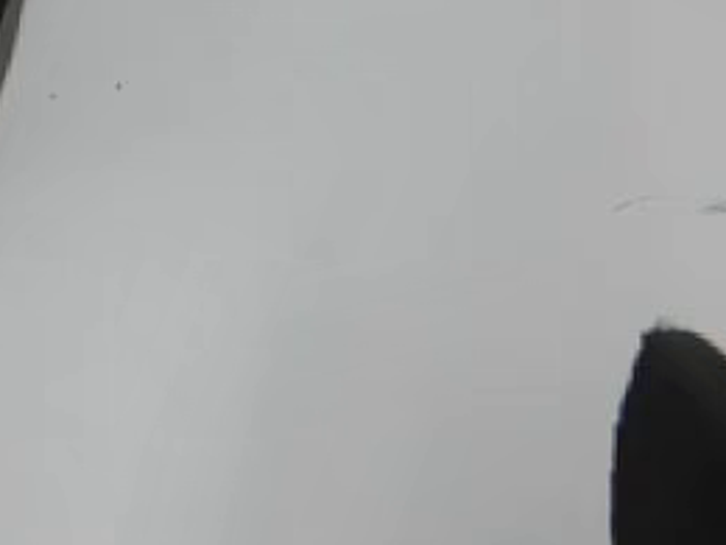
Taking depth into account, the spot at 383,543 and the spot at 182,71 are 0.154 m apart.
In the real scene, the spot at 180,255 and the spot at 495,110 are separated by 0.106 m, point to point.
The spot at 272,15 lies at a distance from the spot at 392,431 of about 0.141 m.
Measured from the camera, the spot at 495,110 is 0.411 m away.
